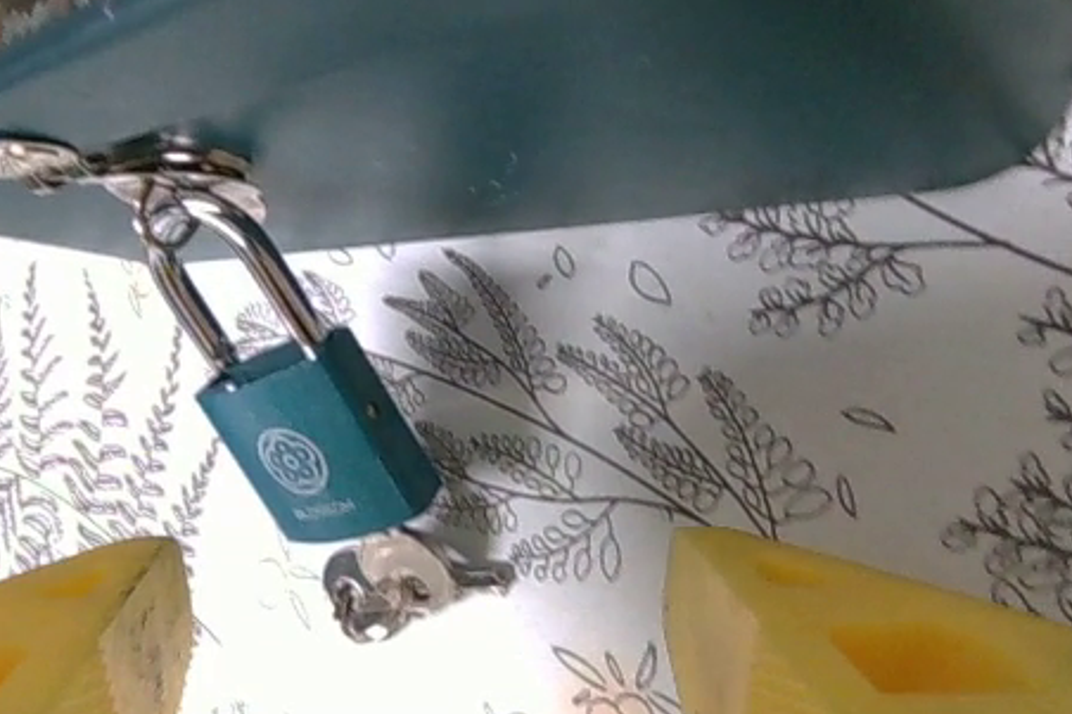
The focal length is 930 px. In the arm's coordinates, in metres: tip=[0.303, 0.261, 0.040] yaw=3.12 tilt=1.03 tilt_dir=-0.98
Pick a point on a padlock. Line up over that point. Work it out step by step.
Padlock: at (321, 449)
Going straight down, the gripper lands at: (582, 568)
Gap right in the image: about -0.020 m
Gap up in the image: about 0.015 m
Image right, in the arm's axes = (cos(yaw), sin(yaw)) = (cos(3.12), sin(3.12)) = (-1.000, 0.022)
Image up, in the arm's axes = (-sin(yaw), cos(yaw)) = (-0.022, -1.000)
Move = gap right * image right + gap up * image up = -0.020 * (-1.000, 0.022) + 0.015 * (-0.022, -1.000) = (0.020, -0.015) m
Goal = tip + move = (0.303, 0.261) + (0.020, -0.015) = (0.323, 0.246) m
Distance to move = sqrt(0.020^2 + (-0.015)^2) = 0.025 m
Lined up before the move (within 0.02 m)? 0.025 >= 0.02, so no
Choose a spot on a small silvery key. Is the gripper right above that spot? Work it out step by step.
Small silvery key: at (399, 572)
Going straight down, the gripper lands at: (582, 568)
Gap right in the image: about -0.025 m
Gap up in the image: about -0.001 m
Image right, in the arm's axes = (cos(yaw), sin(yaw)) = (cos(3.12), sin(3.12)) = (-1.000, 0.022)
Image up, in the arm's axes = (-sin(yaw), cos(yaw)) = (-0.022, -1.000)
Move = gap right * image right + gap up * image up = -0.025 * (-1.000, 0.022) + (-0.001) * (-0.022, -1.000) = (0.025, 0.000) m
Goal = tip + move = (0.303, 0.261) + (0.025, 0.000) = (0.328, 0.261) m
Distance to move = sqrt(0.025^2 + 0.000^2) = 0.025 m
Lined up (within 0.02 m)? 0.025 >= 0.02, so no
